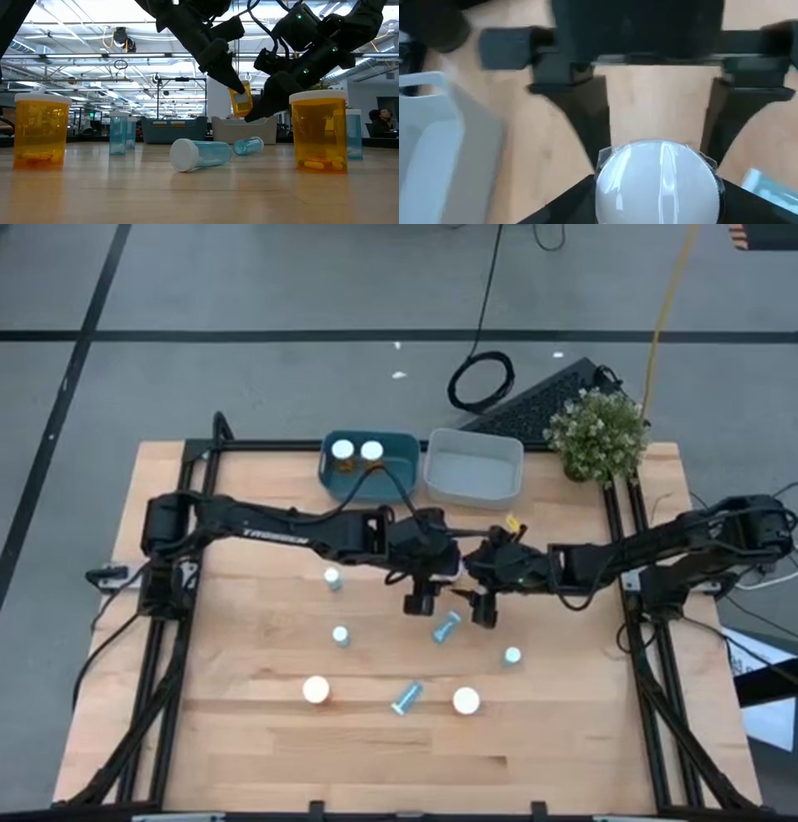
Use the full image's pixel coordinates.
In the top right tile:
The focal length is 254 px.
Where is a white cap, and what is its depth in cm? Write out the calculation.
Position in the image: (657, 205)
Endpoints: (596, 196), (721, 209)
Size in the image = √((721 - 596)² + (209 - 196)²) = 126 px
Real size ≈ 4.5 cm
Depth = focal length × real size / size in the image = 254 × 4.5 / 126 = 9.1 cm
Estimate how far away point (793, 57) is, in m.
0.100
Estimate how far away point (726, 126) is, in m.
0.130
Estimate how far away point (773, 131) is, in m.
0.214
